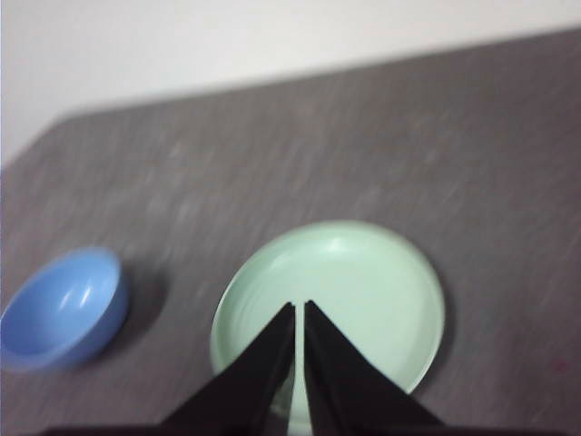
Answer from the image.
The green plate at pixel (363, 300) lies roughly 26 centimeters from the fingertips.
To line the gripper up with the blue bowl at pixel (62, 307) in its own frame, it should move 27 centimeters to the left and 19 centimeters down.
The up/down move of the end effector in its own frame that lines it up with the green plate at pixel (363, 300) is 14 centimeters down.
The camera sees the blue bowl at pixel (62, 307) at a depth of 46 centimeters.
